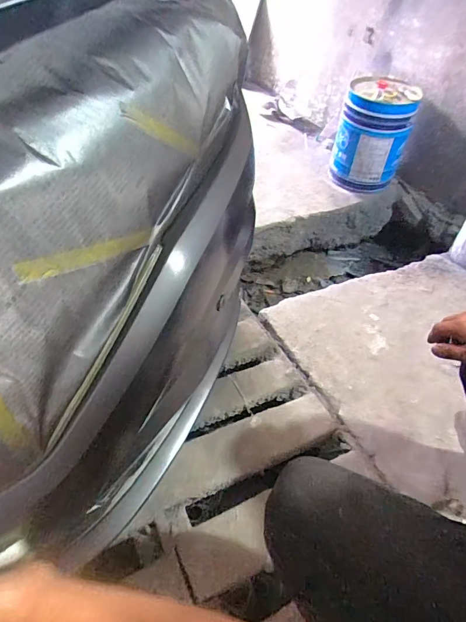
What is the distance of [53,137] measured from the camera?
0.892 ft

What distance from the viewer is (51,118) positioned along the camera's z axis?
273 millimetres

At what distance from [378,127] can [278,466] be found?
1315 millimetres

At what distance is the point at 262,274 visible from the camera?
1.61m

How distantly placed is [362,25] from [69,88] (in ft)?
6.48

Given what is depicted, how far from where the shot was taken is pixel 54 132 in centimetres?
27.2

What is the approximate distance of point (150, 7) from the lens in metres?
0.37

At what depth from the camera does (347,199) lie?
1.68 m

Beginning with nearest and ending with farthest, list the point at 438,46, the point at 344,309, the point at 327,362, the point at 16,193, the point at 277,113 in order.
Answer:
the point at 16,193, the point at 327,362, the point at 344,309, the point at 438,46, the point at 277,113

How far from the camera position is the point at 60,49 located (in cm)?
30.5

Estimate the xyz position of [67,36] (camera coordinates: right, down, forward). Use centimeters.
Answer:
(-13.4, -22.2, 31.8)

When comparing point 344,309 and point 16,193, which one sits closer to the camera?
point 16,193

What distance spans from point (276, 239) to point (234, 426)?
869mm

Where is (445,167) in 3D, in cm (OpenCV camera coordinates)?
(84.1, -56.8, 156.0)

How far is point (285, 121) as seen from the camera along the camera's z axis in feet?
7.24

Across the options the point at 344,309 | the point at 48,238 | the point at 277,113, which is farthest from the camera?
the point at 277,113

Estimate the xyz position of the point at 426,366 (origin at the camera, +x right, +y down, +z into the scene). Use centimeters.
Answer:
(49.5, 14.2, 100.6)

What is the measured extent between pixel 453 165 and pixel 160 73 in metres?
1.54

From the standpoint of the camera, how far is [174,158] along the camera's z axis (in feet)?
1.26

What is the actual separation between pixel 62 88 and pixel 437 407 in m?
0.97

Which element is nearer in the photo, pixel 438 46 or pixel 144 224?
pixel 144 224

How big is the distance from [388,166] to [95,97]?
1573 mm

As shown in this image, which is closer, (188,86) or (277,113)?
(188,86)
